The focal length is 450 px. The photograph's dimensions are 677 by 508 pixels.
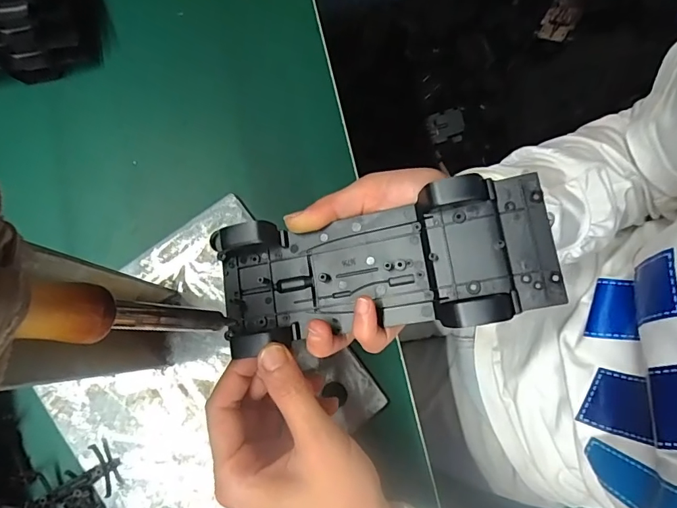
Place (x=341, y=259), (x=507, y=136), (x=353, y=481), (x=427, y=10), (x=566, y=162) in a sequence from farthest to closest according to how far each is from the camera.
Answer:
1. (x=427, y=10)
2. (x=507, y=136)
3. (x=566, y=162)
4. (x=341, y=259)
5. (x=353, y=481)

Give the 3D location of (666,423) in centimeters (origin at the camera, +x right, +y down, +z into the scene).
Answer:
(18.5, 9.6, 25.7)

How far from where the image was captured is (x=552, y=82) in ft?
2.893

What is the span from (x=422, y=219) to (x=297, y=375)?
4.40 inches

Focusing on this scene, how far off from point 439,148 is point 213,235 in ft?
2.611

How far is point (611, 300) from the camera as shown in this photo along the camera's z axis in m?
0.341

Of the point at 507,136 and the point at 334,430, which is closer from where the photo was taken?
the point at 334,430

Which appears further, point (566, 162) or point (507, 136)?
point (507, 136)

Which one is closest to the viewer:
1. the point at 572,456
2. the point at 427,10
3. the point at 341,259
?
the point at 341,259

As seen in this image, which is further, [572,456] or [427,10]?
[427,10]

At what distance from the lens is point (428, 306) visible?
252mm

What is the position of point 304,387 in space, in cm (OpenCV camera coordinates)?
(-1.9, 7.2, 24.2)

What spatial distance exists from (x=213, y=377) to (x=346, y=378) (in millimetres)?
95

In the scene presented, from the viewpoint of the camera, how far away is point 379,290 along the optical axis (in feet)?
0.857

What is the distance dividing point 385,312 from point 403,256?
34mm

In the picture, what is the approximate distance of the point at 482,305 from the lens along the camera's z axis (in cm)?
23.2

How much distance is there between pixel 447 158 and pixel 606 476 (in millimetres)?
803

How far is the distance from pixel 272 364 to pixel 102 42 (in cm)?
33.6

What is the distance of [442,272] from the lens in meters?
0.250

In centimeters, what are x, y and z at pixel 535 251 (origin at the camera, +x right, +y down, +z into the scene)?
(10.4, -0.1, 23.8)

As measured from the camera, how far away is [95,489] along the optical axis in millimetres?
299

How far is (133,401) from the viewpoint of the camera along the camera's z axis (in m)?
0.314

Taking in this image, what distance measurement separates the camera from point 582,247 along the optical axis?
0.326 metres
